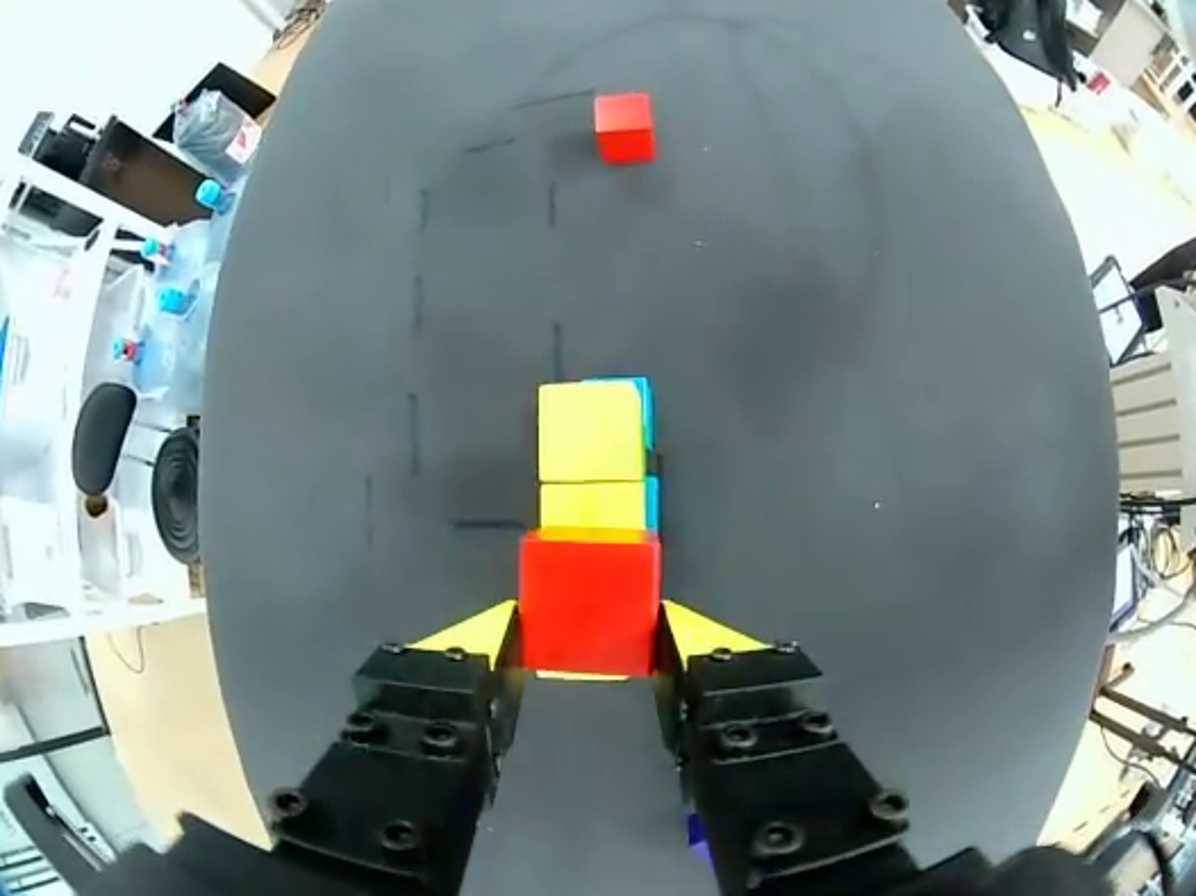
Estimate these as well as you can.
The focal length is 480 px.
What's the actual width across the yellow cube near (592, 421)?
1.2 inches

Can you tell me which is farther away, the yellow cube near (592, 421) or the red cube near (621, 114)?
the red cube

How long would a straight line from the yellow cube near (592, 421) to the red cube near (621, 114) be?
7.3 inches

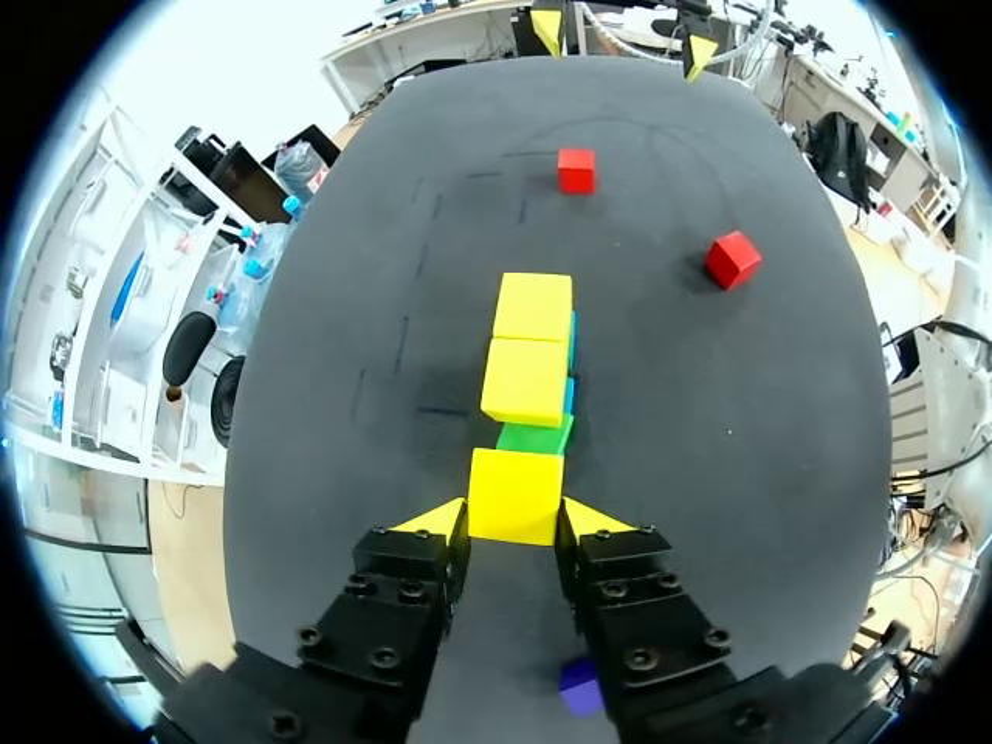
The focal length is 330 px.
Can you tell me which is farther away, the skewed green cube near (543, 440) or the yellow cube near (515, 487)?
the skewed green cube

How long would a straight line from the red cube near (735, 259) to the yellow cube near (515, 487) be?
8.5 inches

